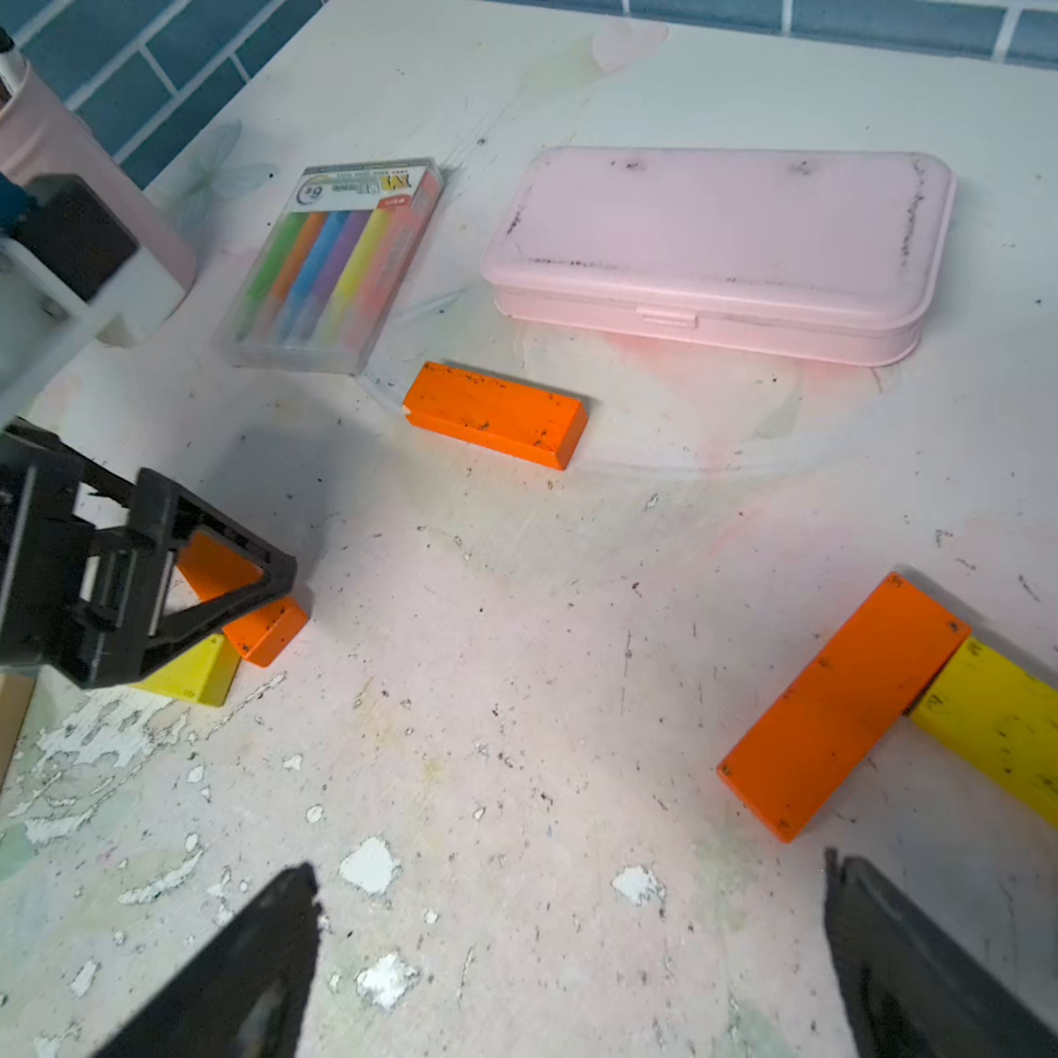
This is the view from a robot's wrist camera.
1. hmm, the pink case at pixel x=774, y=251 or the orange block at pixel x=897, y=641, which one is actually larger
pink case
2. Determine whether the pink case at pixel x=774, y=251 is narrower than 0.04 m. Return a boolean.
false
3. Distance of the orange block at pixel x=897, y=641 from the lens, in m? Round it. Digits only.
0.20
